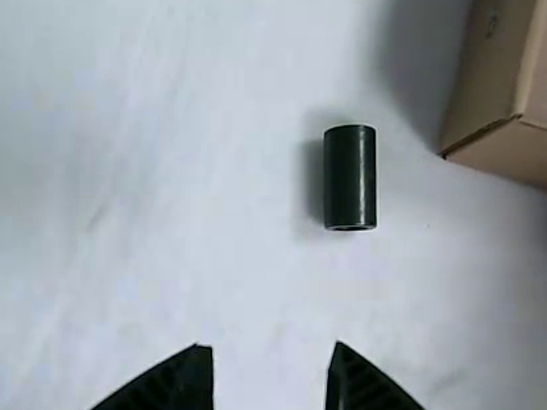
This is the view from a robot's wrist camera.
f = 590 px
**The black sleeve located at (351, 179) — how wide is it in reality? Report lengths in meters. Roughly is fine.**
about 0.02 m

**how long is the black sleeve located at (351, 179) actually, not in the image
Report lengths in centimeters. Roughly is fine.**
about 4 cm

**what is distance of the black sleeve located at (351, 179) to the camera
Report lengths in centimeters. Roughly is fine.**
about 21 cm

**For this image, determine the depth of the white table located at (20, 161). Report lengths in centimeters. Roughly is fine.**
about 22 cm

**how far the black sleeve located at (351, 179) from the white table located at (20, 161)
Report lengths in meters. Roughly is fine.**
about 0.12 m

